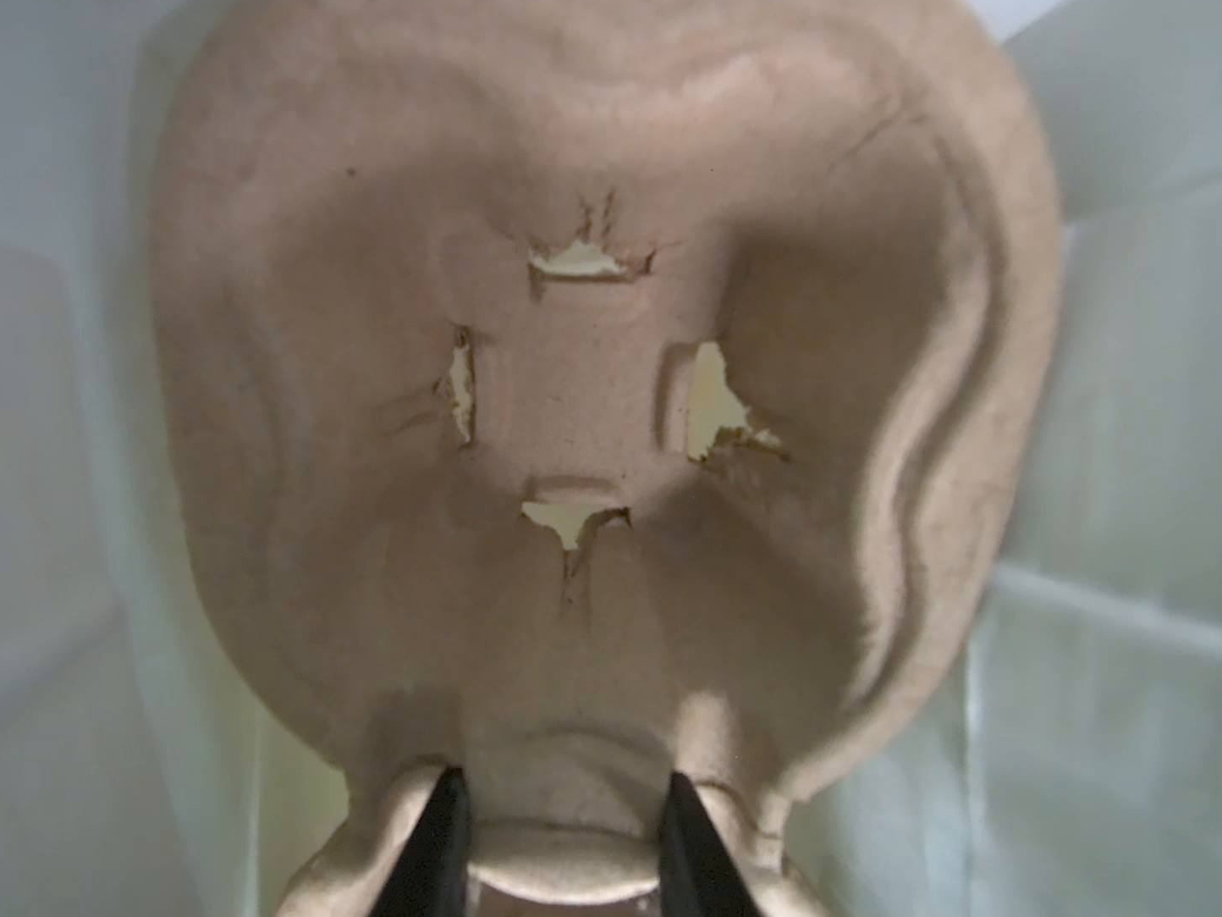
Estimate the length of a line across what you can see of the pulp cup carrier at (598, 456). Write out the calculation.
True size ≈ 10.6 cm
Edge pixels: (171, 456), (1022, 456)
Size in pixels = 1022 - 171 = 851 px
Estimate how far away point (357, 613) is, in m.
0.09
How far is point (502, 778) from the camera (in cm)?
8.4
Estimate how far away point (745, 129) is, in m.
0.06
